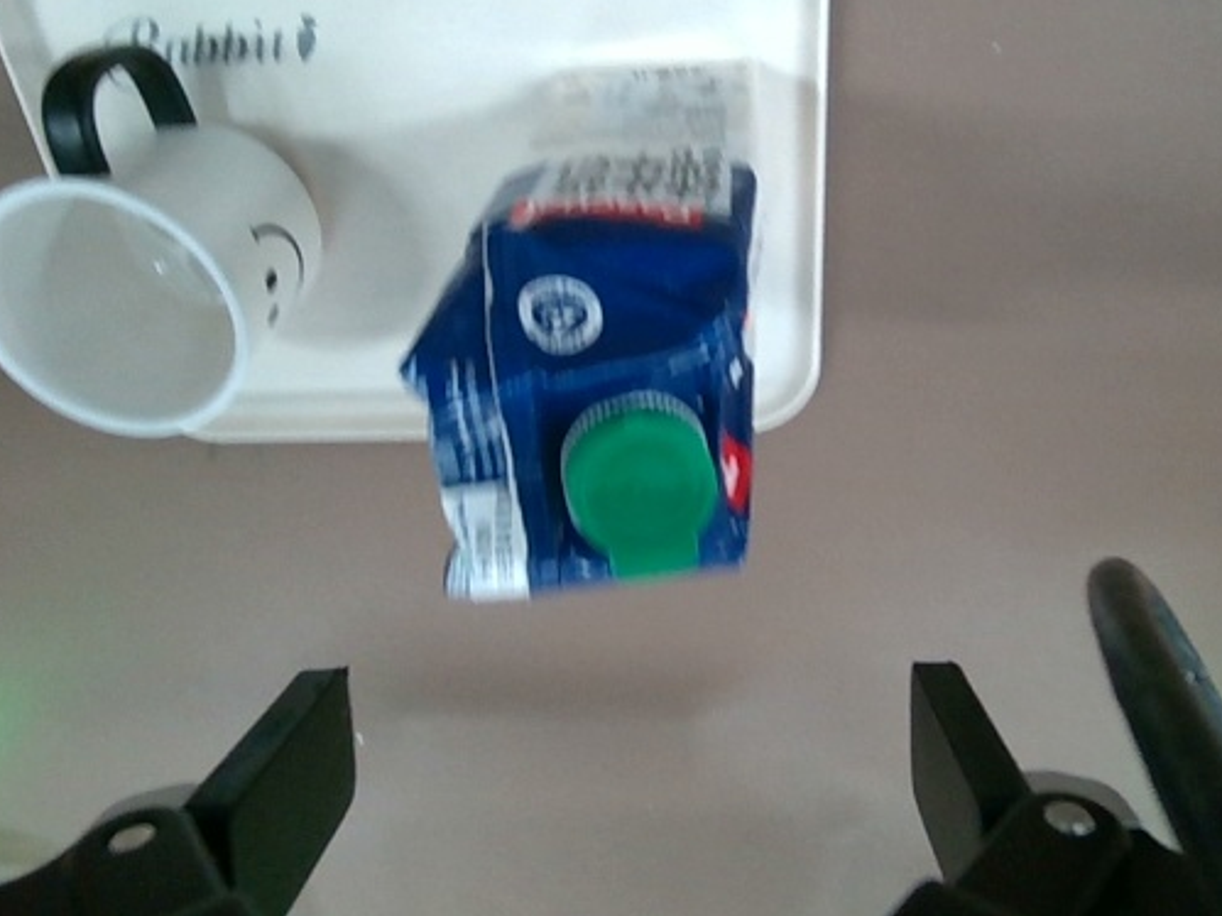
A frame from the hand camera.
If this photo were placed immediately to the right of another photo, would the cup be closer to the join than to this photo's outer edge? yes
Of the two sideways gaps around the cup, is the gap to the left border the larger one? no
